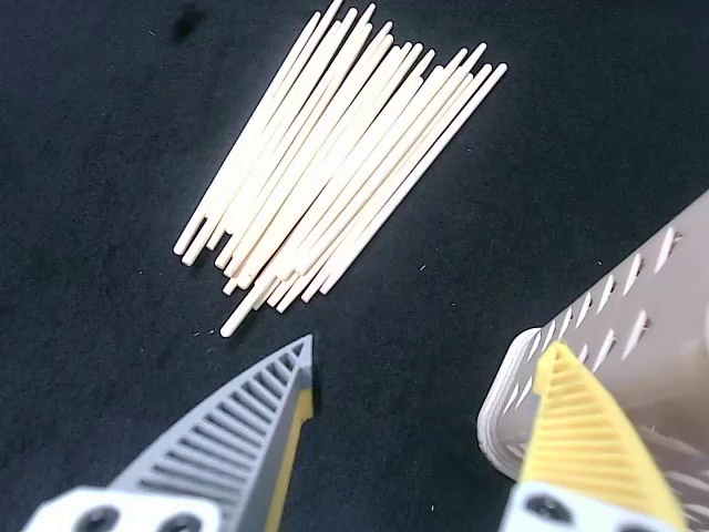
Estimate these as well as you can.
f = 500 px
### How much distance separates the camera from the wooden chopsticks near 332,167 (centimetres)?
28.6 centimetres

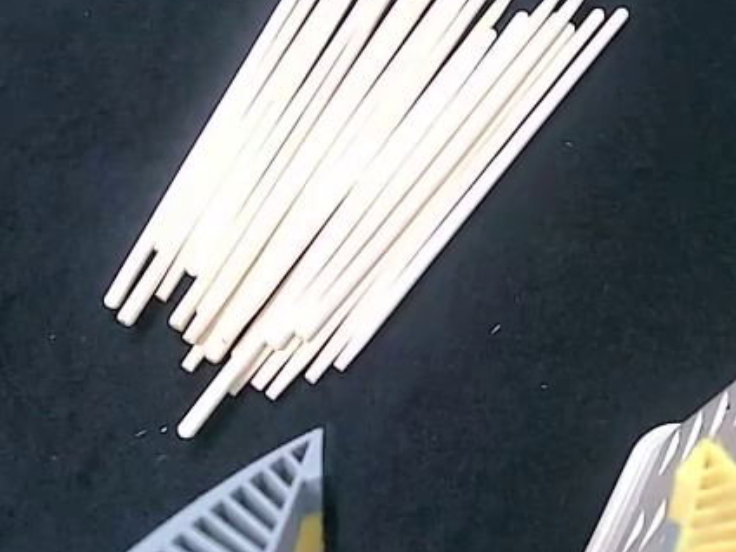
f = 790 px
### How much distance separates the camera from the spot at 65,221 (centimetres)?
28.9 centimetres

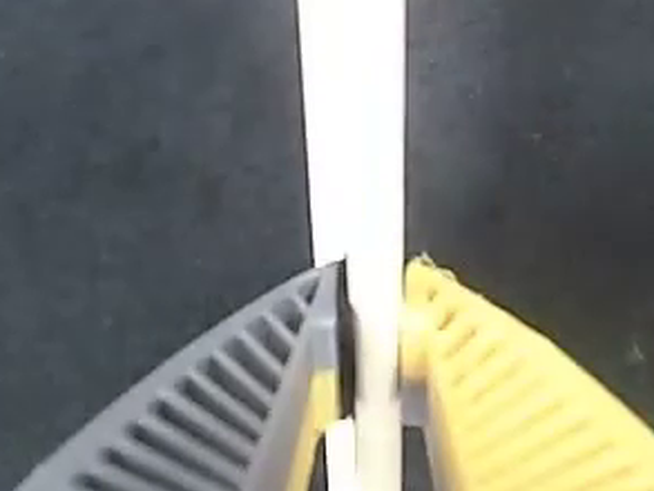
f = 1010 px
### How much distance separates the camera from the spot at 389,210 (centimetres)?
11.7 centimetres

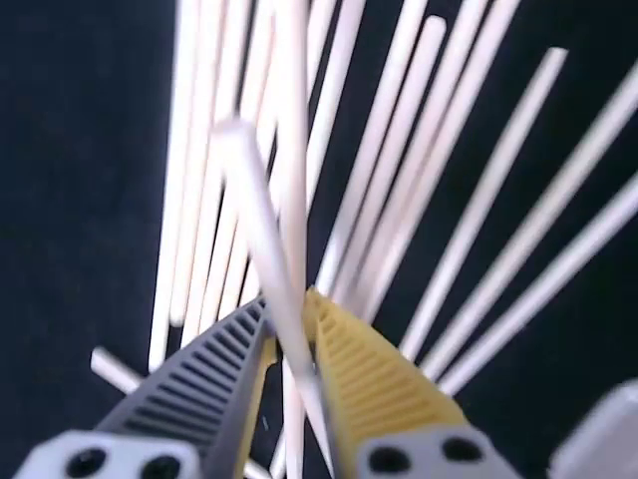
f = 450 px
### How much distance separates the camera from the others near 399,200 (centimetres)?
14.8 centimetres

